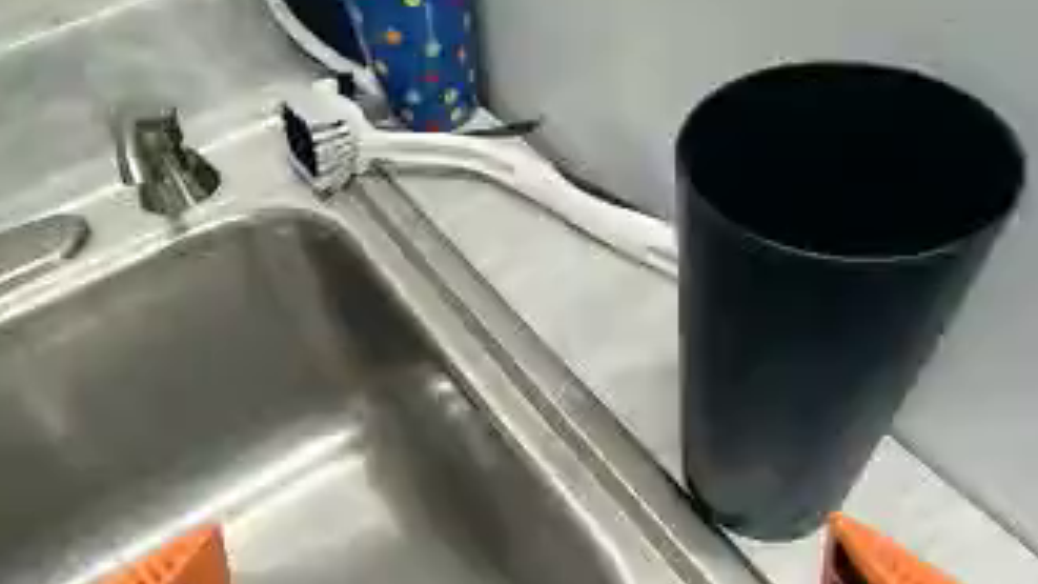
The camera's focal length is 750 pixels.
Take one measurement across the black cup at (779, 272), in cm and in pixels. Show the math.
True span ≈ 8.0 cm
Edge pixels: (679, 216), (927, 355)
Apparent span = √((927 − 679)² + (355 − 216)²) = 284 px
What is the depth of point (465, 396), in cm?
38.7
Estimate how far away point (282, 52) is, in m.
0.562
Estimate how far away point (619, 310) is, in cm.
39.5
